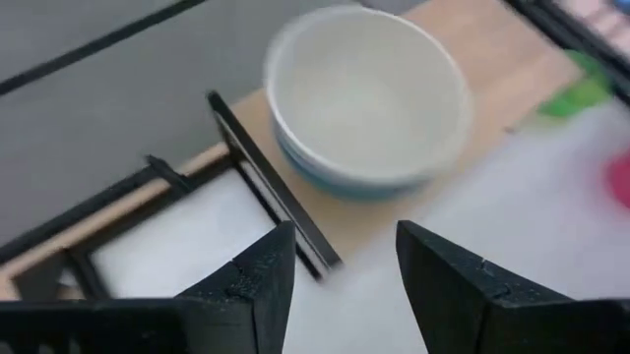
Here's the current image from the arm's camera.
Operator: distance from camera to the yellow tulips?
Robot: The camera can't see the yellow tulips from here.
